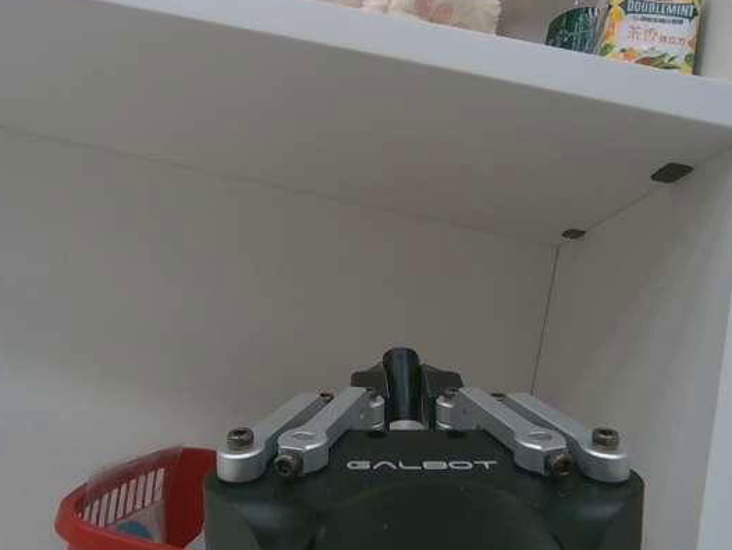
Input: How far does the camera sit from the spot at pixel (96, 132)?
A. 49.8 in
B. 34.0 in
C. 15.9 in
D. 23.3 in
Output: C
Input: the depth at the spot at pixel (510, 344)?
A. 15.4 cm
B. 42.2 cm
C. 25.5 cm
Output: B
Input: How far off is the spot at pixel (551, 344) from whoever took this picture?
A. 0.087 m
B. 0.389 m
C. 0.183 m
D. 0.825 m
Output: B
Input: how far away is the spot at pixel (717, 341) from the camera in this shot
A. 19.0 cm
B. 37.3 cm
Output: A
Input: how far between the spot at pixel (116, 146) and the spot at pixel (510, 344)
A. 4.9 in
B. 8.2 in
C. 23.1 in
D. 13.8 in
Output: D
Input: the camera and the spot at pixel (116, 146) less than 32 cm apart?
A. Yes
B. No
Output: B
